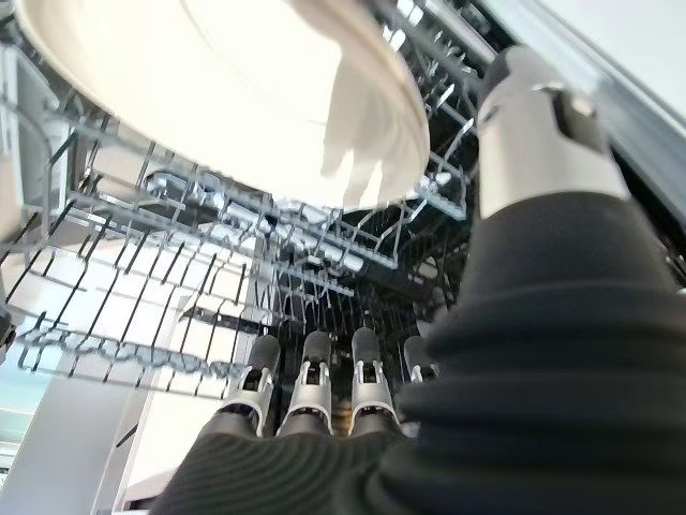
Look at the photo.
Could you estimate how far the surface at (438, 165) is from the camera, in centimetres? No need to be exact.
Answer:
30 centimetres
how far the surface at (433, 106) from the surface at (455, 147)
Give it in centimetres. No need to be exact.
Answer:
4 centimetres
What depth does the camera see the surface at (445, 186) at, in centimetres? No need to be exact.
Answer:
30 centimetres
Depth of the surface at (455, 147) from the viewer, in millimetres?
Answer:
302 millimetres
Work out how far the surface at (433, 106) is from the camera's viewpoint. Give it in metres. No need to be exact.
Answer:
0.28 metres
